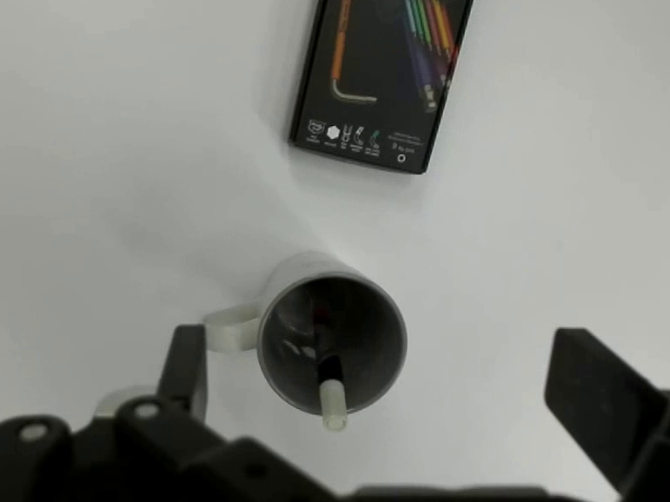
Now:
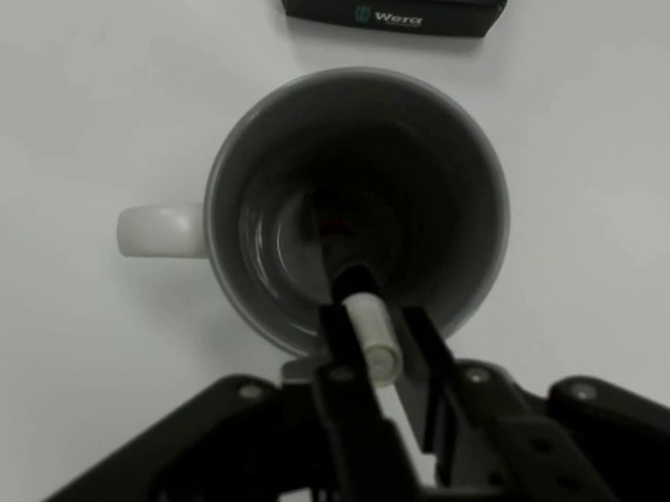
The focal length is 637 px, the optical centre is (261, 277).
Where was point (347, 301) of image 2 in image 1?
[317, 384]
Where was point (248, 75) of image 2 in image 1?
[260, 182]
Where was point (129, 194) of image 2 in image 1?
[175, 251]
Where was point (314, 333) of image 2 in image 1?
moved
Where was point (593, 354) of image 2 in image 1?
[451, 372]
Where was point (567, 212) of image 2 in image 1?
[448, 288]
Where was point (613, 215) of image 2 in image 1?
[475, 292]
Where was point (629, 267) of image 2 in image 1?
[480, 323]
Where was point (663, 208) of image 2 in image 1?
[505, 290]
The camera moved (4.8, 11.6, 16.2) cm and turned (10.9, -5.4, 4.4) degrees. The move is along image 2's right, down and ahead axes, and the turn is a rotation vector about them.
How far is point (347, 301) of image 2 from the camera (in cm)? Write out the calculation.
Match in image 1: (317, 384)
Lens distortion: small
With the camera's turn undone = (317, 384) rotated by (-10.9, 5.4, -4.4) degrees = (396, 509)
Shift in y = 509 - 301 = 208 px
Pixels from centre = 509 - 277 = 232 px
Depth = (focal length * move down - pixels from centre * move ahead) / shift = (637 * 11.6 - 232 * 16.2) / 208 = (7389.2 - 3758.4) / 208 = 3630.8 / 208 = 17.5 cm
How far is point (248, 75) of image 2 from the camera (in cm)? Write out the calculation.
Match in image 1: (260, 182)
Lens distortion: small
With the camera's turn undone = (260, 182) rotated by (-10.9, 5.4, -4.4) degrees = (317, 302)
Shift in y = 302 - 75 = 227 px
Pixels from centre = 302 - 277 = 25 px
Depth = (focal length * move down - pixels from centre * move ahead) / shift = (637 * 11.6 - 25 * 16.2) / 227 = (7389.2 - 405) / 227 = 6984.2 / 227 = 30.8 cm
